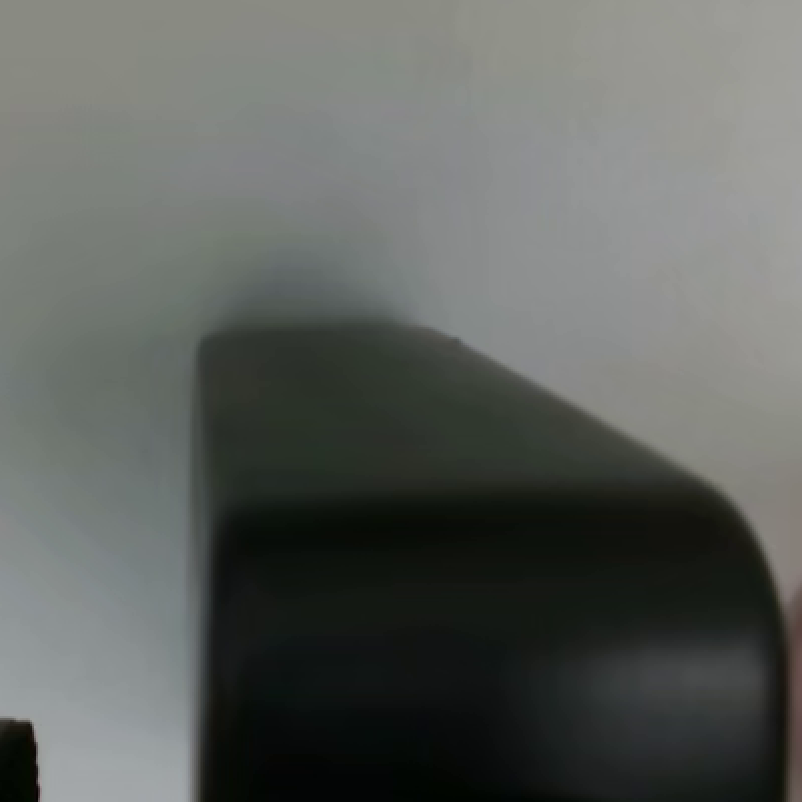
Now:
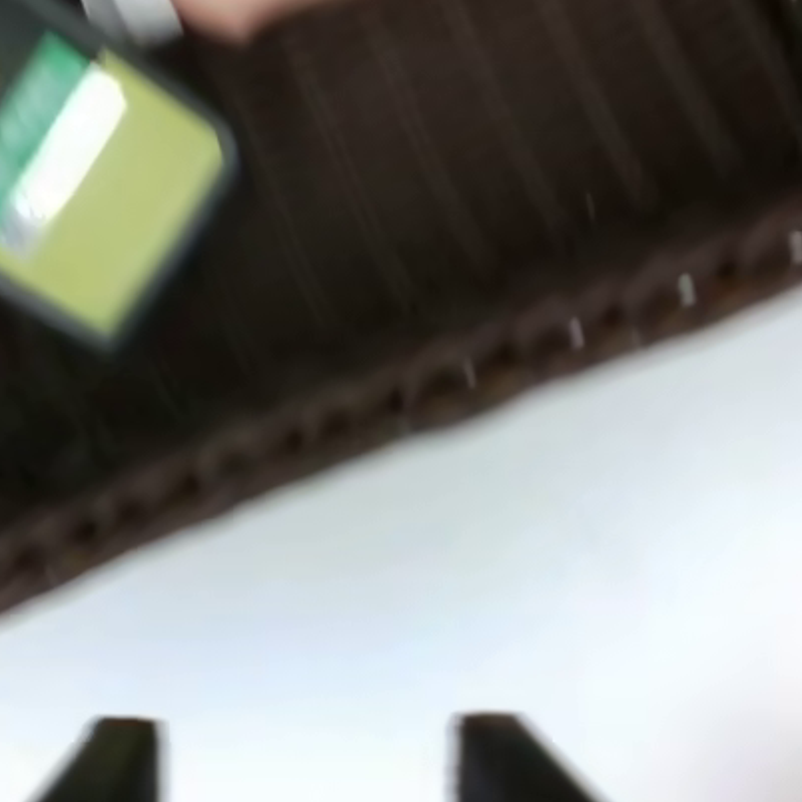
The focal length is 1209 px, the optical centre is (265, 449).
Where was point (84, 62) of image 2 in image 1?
out of view
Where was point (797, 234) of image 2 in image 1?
out of view
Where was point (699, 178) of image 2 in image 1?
out of view
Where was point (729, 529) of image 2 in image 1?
out of view
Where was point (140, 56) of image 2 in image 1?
out of view
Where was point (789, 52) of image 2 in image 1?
out of view
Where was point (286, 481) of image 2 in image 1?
out of view
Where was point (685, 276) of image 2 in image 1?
out of view
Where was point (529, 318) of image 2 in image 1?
out of view
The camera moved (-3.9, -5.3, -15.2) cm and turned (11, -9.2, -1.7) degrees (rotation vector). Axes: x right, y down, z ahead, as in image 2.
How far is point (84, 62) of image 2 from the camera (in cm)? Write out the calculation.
Same point in image 1: out of view, so can't triangulate
Depth ~ 26.1 cm
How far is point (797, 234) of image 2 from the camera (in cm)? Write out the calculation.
Same point in image 1: out of view, so can't triangulate
Depth ~ 20.7 cm
